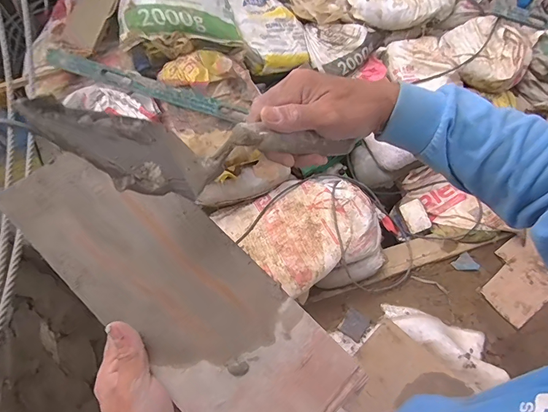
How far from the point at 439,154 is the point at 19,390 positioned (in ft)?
2.55

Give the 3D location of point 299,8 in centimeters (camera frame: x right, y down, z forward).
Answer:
(13.0, -93.4, 182.3)

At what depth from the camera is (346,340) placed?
143.3 cm

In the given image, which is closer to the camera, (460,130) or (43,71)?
(460,130)

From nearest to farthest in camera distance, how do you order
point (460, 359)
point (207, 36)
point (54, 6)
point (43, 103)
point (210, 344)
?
point (43, 103)
point (210, 344)
point (460, 359)
point (207, 36)
point (54, 6)

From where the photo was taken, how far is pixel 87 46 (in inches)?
62.17

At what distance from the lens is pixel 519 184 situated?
1.095 feet

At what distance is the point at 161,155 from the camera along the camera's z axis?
302 mm

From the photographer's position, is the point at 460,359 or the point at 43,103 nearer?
the point at 43,103

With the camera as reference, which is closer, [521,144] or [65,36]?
[521,144]

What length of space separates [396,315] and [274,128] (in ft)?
4.54

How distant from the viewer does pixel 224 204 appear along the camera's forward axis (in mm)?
1532

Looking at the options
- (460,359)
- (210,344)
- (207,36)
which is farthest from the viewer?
(207,36)

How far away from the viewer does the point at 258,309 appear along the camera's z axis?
1.058ft

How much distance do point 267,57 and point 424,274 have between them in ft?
3.91

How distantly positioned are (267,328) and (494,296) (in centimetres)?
156.2

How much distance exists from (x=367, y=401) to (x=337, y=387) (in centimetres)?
117.2

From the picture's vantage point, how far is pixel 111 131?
10.88 inches

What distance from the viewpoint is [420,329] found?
140.7 centimetres

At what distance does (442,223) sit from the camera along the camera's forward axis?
5.531 ft

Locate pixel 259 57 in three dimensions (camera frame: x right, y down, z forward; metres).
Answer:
(-0.053, -0.634, 1.647)

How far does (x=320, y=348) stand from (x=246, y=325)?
2.67 inches

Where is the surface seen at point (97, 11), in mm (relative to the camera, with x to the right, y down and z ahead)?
(-688, -760, 1585)
